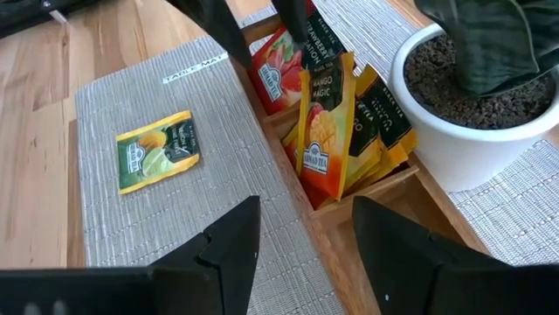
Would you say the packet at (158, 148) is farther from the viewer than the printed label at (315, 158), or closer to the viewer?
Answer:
Farther.
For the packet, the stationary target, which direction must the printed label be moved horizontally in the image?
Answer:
Left.
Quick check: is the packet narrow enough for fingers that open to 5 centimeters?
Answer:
No.
